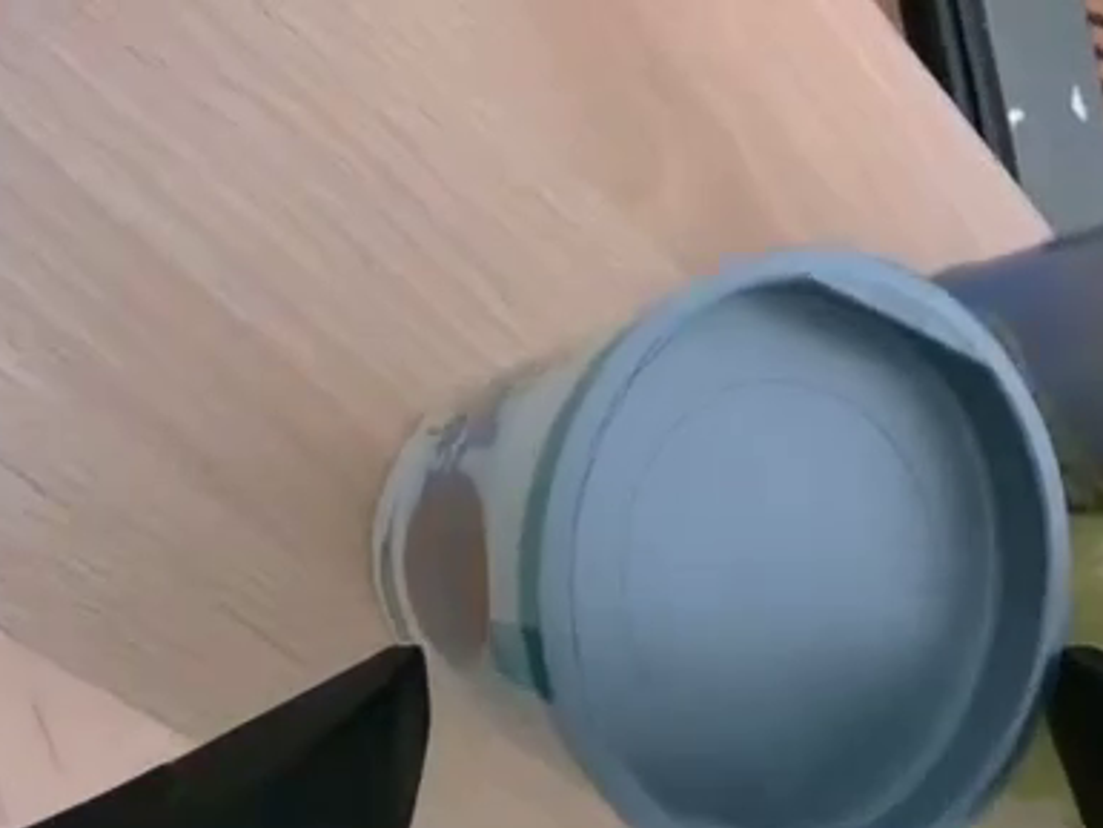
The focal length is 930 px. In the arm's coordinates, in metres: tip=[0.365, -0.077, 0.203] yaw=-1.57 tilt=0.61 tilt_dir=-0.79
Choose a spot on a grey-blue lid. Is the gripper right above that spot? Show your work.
Grey-blue lid: at (777, 600)
Spot straight below the gripper: (757, 677)
Error right in the image ≈ -0.004 m
Error up in the image ≈ 0.010 m
Image right, in the arm's axes = (cos(yaw), sin(yaw)) = (cos(-1.57), sin(-1.57)) = (0.001, -1.000)
Image up, in the arm's axes = (-sin(yaw), cos(yaw)) = (1.000, 0.001)
Move = error right × image right + error up × image up = -0.004 × (0.001, -1.000) + 0.010 × (1.000, 0.001) = (0.010, 0.004) m
Goal = tip + move = (0.365, -0.077) + (0.010, 0.004) = (0.375, -0.073) m
Length of the move = √(0.010² + 0.004²) = 0.011 m
Lined up (within 0.02 m)? 0.011 < 0.02, so yes
